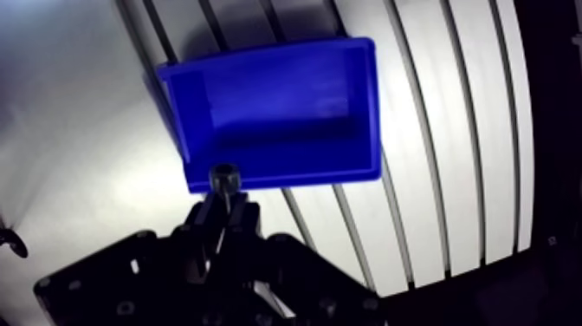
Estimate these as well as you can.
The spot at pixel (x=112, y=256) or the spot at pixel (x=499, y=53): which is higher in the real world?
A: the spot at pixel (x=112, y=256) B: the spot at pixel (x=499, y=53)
A
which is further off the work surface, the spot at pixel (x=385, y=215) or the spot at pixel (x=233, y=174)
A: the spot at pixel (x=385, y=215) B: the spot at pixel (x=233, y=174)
B
